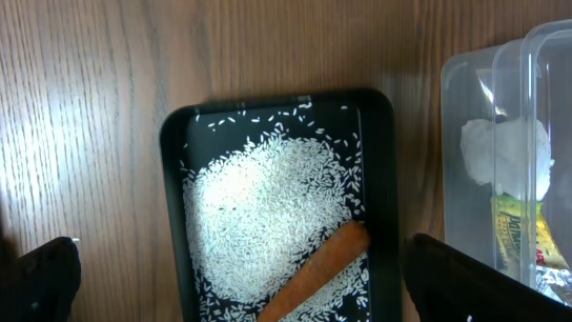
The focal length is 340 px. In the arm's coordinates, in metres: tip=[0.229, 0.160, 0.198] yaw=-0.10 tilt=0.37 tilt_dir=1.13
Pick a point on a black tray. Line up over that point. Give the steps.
Black tray: pixel (365, 118)
Going straight down, the gripper lands at: (206, 147)
Error right in the picture ≈ 0.142 m
Error up in the picture ≈ 0.027 m
Picture right, in the arm's axes = (cos(yaw), sin(yaw)) = (cos(-0.10), sin(-0.10)) = (0.995, -0.100)
Picture up, in the arm's axes = (-sin(yaw), cos(yaw)) = (0.100, 0.995)
Move = error right · picture right + error up · picture up = 0.142 · (0.995, -0.100) + 0.027 · (0.100, 0.995) = (0.144, 0.013) m
New position = tip + move = (0.229, 0.160) + (0.144, 0.013) = (0.373, 0.173) m
Distance to move = √(0.144² + 0.013²) = 0.145 m
Lined up to begin with (within 0.02 m)? 0.145 ≥ 0.02, so no
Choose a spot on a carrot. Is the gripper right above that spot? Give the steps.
Carrot: pixel (346, 243)
Going straight down, the gripper lands at: (206, 147)
Error right in the picture ≈ 0.122 m
Error up in the picture ≈ -0.083 m
Picture right, in the arm's axes = (cos(yaw), sin(yaw)) = (cos(-0.10), sin(-0.10)) = (0.995, -0.100)
Picture up, in the arm's axes = (-sin(yaw), cos(yaw)) = (0.100, 0.995)
Move = error right · picture right + error up · picture up = 0.122 · (0.995, -0.100) + (-0.083) · (0.100, 0.995) = (0.113, -0.095) m
New position = tip + move = (0.229, 0.160) + (0.113, -0.095) = (0.342, 0.065) m
Distance to move = √(0.113² + (-0.095)²) = 0.148 m
Lined up (within 0.02 m)? 0.148 ≥ 0.02, so no
